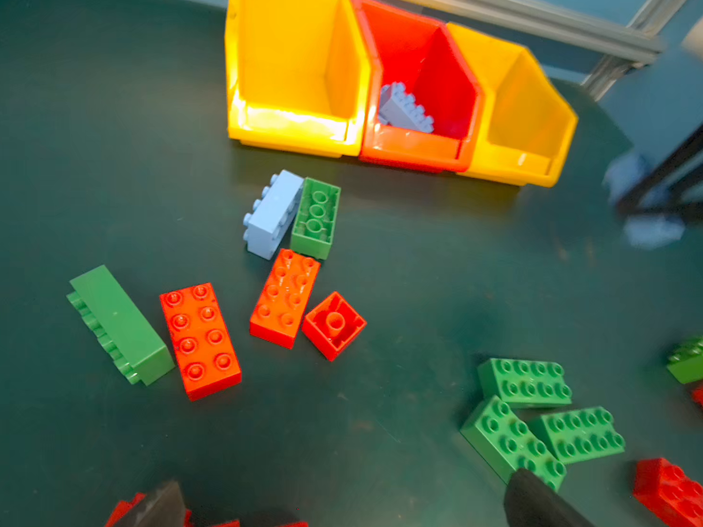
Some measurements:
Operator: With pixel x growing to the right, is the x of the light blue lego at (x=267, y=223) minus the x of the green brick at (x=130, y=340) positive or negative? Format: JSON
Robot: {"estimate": "positive"}
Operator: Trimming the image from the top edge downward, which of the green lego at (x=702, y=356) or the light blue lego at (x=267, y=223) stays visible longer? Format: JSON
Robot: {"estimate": "the green lego"}
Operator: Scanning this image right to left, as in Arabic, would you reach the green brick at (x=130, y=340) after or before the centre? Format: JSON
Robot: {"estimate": "after"}
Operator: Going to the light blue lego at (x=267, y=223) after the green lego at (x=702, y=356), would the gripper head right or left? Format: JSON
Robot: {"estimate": "left"}
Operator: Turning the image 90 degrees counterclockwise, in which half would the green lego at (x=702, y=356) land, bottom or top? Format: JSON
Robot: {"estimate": "top"}
